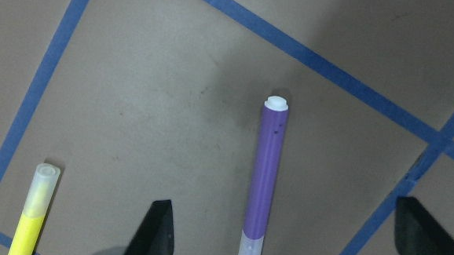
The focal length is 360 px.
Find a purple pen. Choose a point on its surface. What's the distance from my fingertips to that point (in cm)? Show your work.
Where the fingertips would meet: at (281, 206), depth ≈ 16.0 cm
Purple pen: at (275, 113), depth ≈ 22.3 cm
Ahead = object depth - fingertip depth = 22.3 - 16.0 = 6.3 cm
Right of the fingertips ≈ 0.1 cm
Down from the fingertips ≈ -3.5 cm
Distance = sqrt(ahead^2 + right^2 + down^2) = sqrt(6.3^2 + 0.1^2 + (-3.5)^2) = 7.2 cm
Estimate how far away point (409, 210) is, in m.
0.132
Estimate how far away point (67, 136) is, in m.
0.249
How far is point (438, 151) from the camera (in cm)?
23.6
